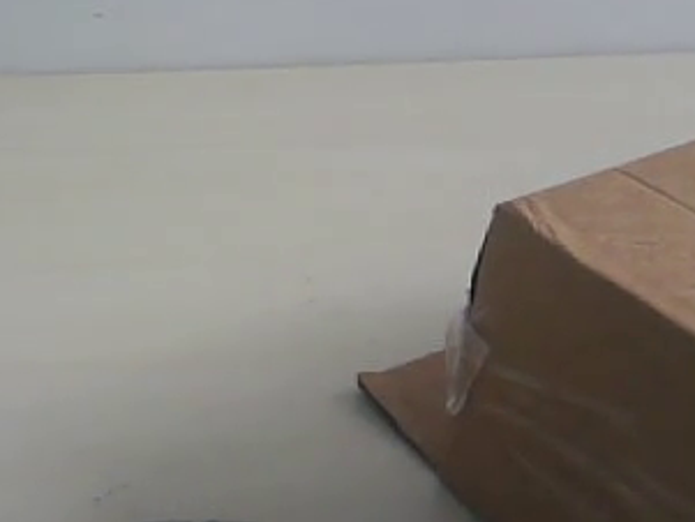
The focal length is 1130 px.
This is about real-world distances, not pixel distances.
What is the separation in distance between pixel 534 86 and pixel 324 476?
13.86 inches

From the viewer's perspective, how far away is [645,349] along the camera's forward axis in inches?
11.75

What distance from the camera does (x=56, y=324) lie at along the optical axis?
1.483ft

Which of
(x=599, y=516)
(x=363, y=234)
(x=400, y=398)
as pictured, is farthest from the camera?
(x=363, y=234)

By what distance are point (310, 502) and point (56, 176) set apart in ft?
0.842

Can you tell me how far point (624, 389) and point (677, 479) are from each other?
2.6 centimetres

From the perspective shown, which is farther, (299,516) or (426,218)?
(426,218)

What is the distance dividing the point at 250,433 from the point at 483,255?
11.4 centimetres

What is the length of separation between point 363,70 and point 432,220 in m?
0.177

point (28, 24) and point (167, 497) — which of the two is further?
point (28, 24)

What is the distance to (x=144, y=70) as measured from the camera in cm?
67.1

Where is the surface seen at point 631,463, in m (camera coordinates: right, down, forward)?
(0.073, 0.053, 0.309)

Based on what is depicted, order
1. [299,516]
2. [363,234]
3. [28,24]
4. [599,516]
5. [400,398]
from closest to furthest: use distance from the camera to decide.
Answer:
[599,516], [299,516], [400,398], [363,234], [28,24]

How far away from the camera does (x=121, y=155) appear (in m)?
0.580

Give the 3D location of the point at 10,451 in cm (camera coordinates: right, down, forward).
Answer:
(-11.8, 6.7, 38.5)

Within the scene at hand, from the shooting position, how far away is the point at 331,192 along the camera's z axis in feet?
1.827

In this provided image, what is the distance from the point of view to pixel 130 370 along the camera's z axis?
429 millimetres

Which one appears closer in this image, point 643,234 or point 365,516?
point 643,234

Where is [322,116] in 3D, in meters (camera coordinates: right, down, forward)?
(-0.014, -0.079, 0.629)

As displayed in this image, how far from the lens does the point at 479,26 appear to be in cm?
68.9

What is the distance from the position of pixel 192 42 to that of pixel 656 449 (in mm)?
438

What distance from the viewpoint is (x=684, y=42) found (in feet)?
2.349

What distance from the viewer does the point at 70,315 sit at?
45.7 cm
